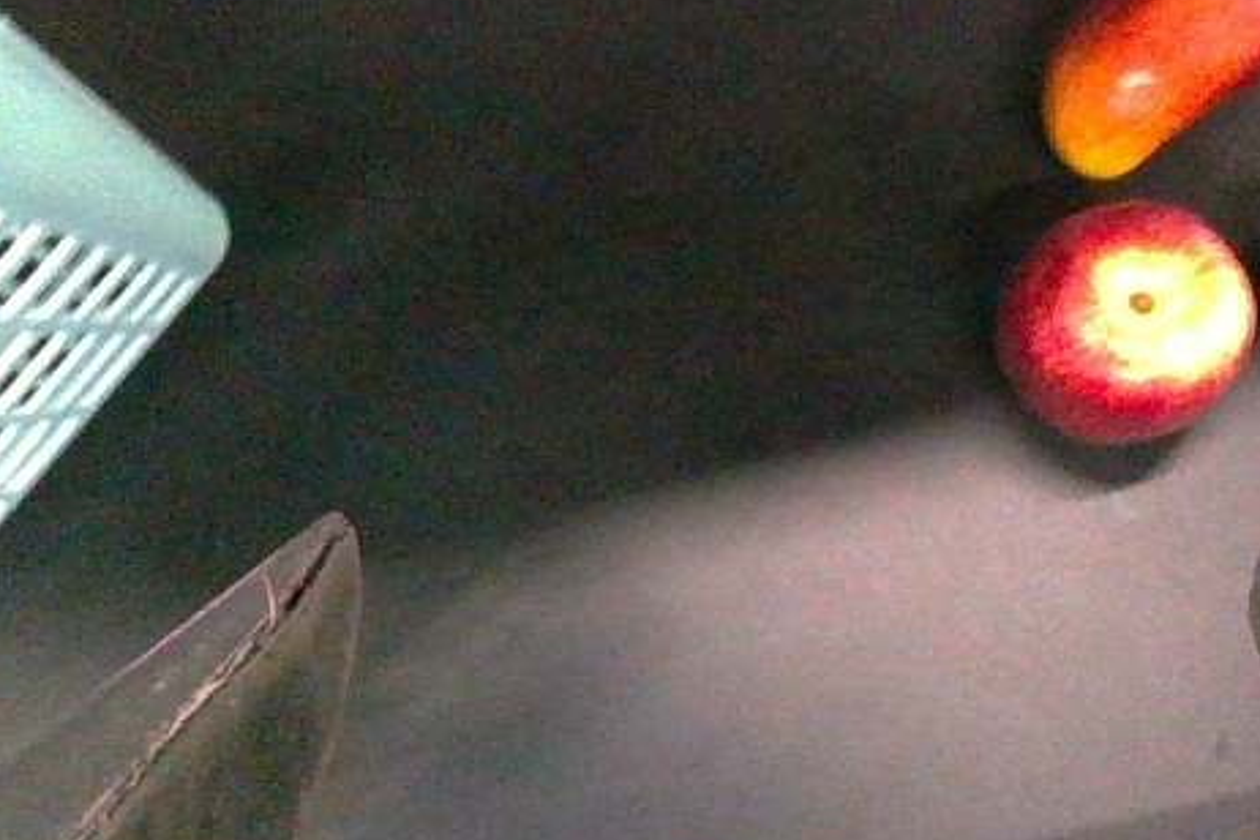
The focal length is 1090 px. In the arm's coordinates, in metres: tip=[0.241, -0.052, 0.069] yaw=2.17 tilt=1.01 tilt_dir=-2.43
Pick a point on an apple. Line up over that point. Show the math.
Apple: at (1130, 312)
Going straight down, the gripper lands at: (881, 785)
Offset right in the image ≈ 0.085 m
Offset up in the image ≈ 0.130 m
Image right, in the arm's axes = (cos(yaw), sin(yaw)) = (cos(2.17), sin(2.17)) = (-0.564, 0.826)
Image up, in the arm's axes = (-sin(yaw), cos(yaw)) = (-0.826, -0.564)
Move = offset right * image right + offset up * image up = 0.085 * (-0.564, 0.826) + 0.130 * (-0.826, -0.564) = (-0.155, -0.003) m
New position = tip + move = (0.241, -0.052) + (-0.155, -0.003) = (0.086, -0.055) m
Distance to move = sqrt((-0.155)^2 + (-0.003)^2) = 0.155 m
Lined up already (within 0.02 m)? 0.155 >= 0.02, so no
